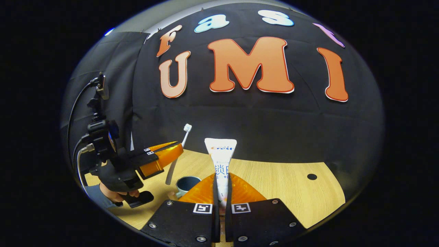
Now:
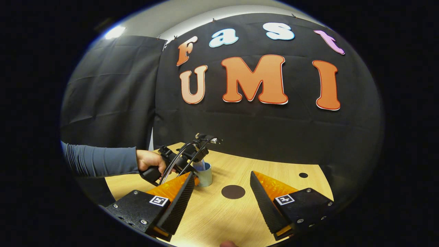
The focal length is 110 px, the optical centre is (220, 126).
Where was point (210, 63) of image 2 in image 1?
[194, 48]
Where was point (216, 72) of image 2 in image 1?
[202, 58]
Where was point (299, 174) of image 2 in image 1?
[308, 176]
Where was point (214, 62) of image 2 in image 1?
[199, 47]
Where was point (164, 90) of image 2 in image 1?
[141, 85]
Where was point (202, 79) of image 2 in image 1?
[184, 67]
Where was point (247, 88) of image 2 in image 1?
[242, 73]
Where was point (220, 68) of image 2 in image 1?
[206, 52]
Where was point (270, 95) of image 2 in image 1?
[272, 82]
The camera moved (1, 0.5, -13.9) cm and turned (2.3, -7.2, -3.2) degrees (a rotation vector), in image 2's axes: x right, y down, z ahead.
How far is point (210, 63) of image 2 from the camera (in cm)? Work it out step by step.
Match in image 1: (194, 48)
Lens distortion: too large to triangulate
Estimated depth ≈ 60.6 cm
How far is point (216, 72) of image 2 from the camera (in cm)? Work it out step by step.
Match in image 1: (202, 58)
Lens distortion: too large to triangulate
Estimated depth ≈ 59.9 cm
